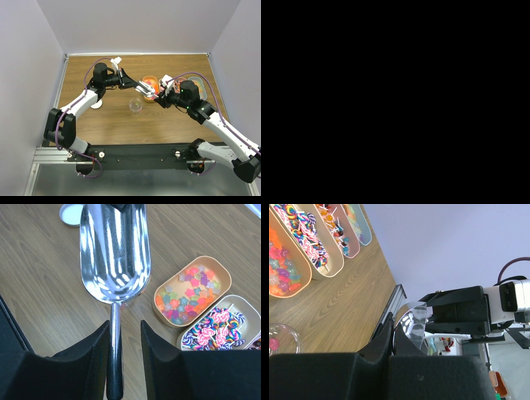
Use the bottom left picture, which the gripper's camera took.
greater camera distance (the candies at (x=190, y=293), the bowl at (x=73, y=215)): the bowl
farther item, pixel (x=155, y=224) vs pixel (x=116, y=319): pixel (x=155, y=224)
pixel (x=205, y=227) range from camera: 0.45 metres
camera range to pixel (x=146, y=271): 0.14 metres
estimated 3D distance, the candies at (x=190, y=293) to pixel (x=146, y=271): 0.28 metres
